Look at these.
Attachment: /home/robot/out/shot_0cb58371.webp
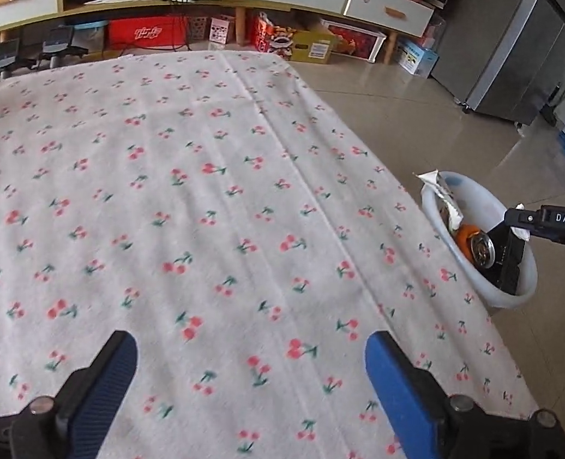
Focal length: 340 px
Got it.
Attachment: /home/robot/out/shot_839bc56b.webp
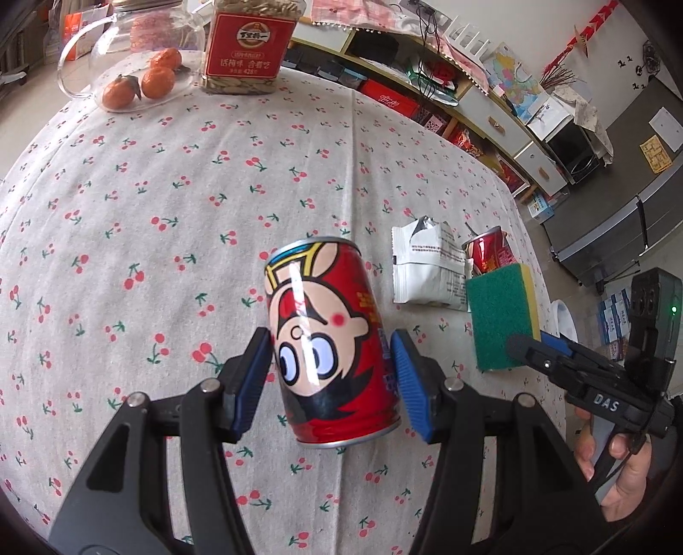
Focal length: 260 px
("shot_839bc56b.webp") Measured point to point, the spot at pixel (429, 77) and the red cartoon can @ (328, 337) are 122.6 cm apart.
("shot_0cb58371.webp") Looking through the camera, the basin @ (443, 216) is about 33.7 cm away.
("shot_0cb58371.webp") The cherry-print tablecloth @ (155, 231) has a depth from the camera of 21.1 cm.
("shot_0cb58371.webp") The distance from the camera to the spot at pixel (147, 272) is 19.3 cm.
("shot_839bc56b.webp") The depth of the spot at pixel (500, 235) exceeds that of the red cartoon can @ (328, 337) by 14.0 cm.
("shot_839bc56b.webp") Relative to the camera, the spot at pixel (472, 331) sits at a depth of 22.0 cm.
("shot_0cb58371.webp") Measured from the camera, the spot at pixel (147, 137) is 26.2 cm away.
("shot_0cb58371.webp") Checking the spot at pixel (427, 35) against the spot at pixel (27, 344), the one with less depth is the spot at pixel (27, 344).
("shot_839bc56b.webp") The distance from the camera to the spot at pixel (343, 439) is 8.4 cm.
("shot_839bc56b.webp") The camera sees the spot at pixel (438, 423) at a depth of 6.4 cm.
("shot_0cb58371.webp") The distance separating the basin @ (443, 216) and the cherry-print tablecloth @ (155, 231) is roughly 29.0 cm.
